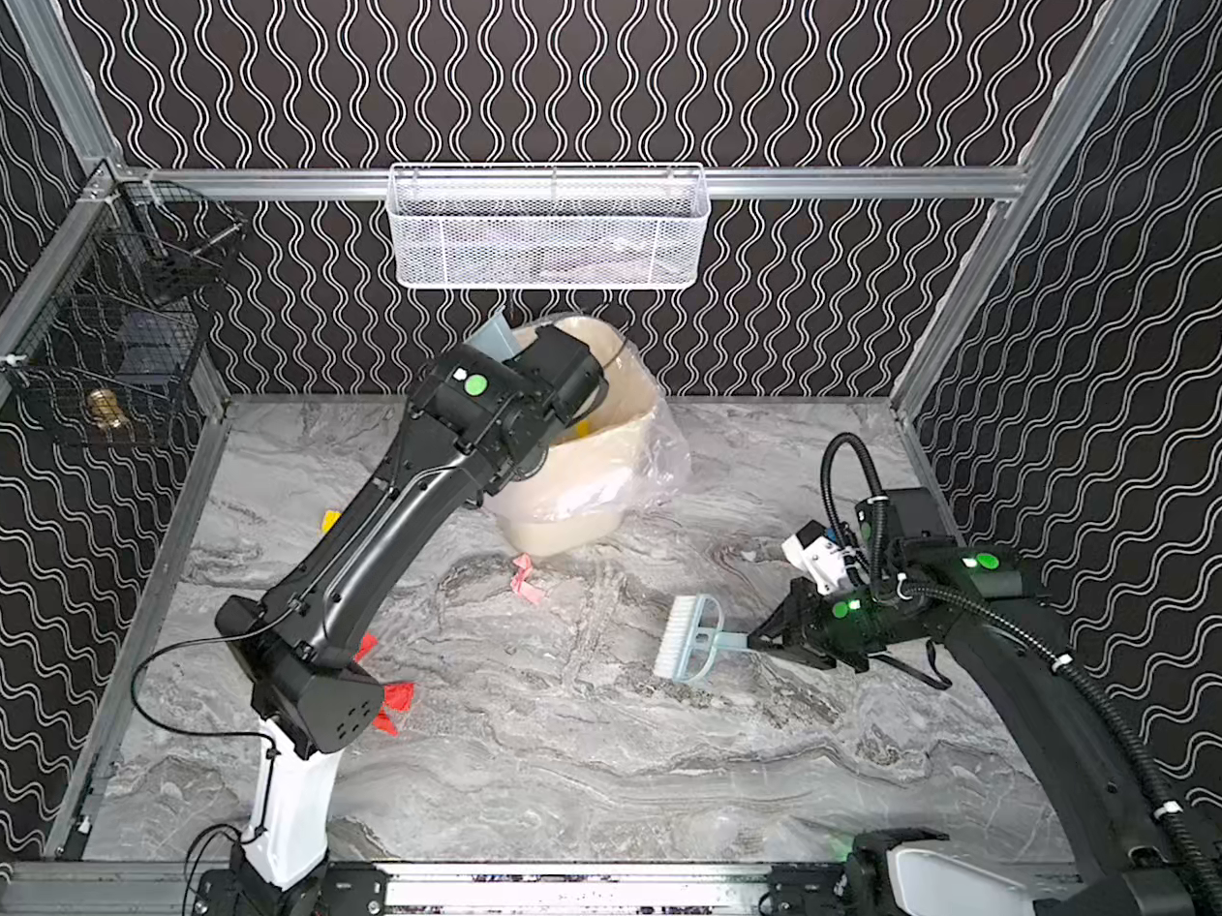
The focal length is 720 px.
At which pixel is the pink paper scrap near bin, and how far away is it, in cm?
(529, 592), 98.5 cm
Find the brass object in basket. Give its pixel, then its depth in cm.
(105, 409), 83.4 cm
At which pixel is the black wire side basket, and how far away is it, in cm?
(113, 349), 94.3 cm
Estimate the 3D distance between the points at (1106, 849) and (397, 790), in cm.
66.1
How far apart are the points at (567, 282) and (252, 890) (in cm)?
74.7
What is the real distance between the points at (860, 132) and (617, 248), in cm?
33.3
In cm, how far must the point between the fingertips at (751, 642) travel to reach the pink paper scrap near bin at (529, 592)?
31.9
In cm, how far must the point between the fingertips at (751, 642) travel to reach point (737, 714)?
17.3
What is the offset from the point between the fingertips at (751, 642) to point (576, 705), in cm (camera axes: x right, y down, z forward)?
-17.7, 10.8, 13.1
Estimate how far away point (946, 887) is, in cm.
58.5
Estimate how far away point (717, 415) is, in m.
1.207
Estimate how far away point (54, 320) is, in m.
0.785
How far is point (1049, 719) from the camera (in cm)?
46.8
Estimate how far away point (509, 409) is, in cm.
49.0
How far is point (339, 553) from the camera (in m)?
0.483
